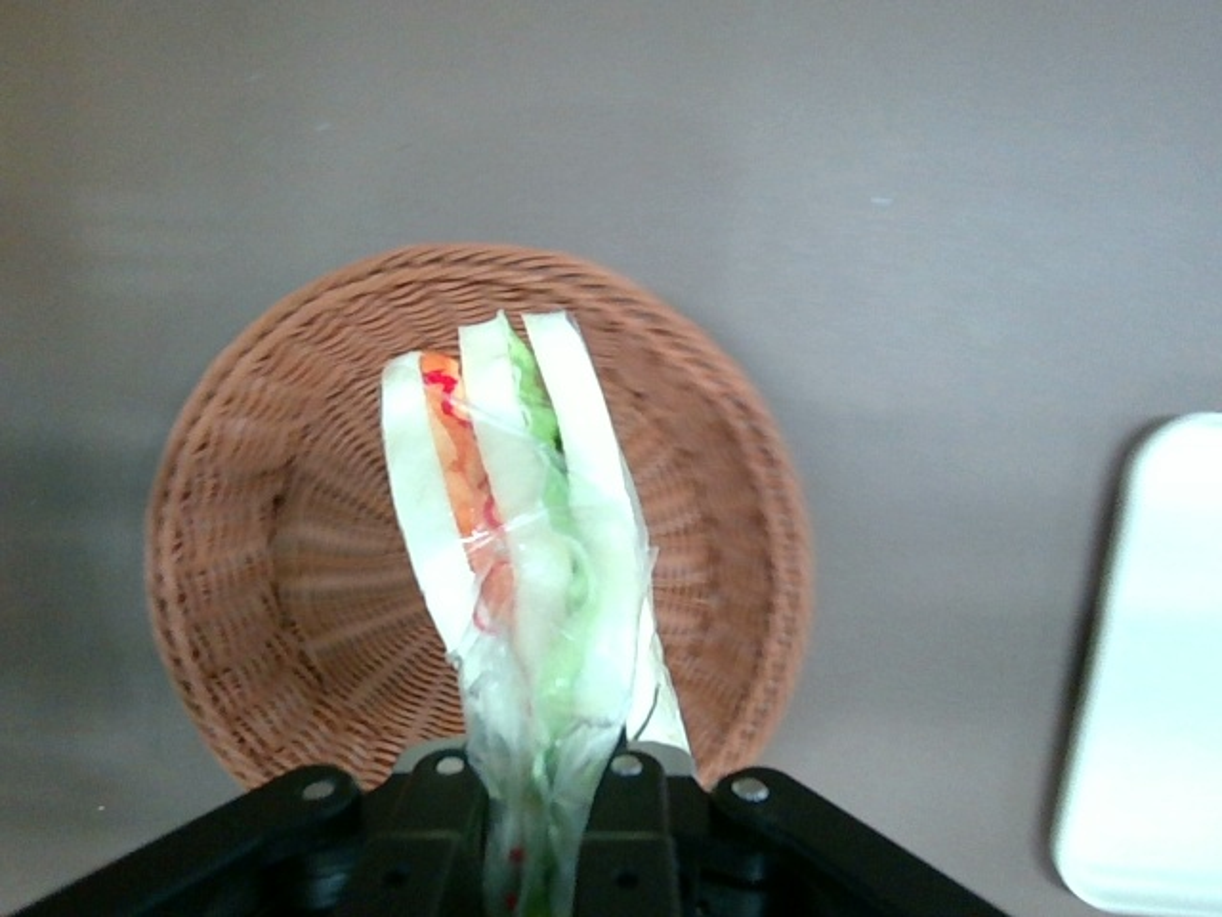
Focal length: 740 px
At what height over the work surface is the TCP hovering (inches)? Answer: About 8.4 in.
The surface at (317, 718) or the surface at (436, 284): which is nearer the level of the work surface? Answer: The surface at (317, 718).
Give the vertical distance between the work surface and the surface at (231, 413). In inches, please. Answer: About 1.8 in.
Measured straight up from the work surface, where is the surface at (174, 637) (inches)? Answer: About 2.1 in.
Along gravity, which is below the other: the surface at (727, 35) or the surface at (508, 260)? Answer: The surface at (727, 35).
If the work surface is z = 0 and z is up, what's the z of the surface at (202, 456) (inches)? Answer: About 1.9 in.
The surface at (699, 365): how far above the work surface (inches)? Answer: About 2.3 in.
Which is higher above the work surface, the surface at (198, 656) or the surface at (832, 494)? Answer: The surface at (198, 656).
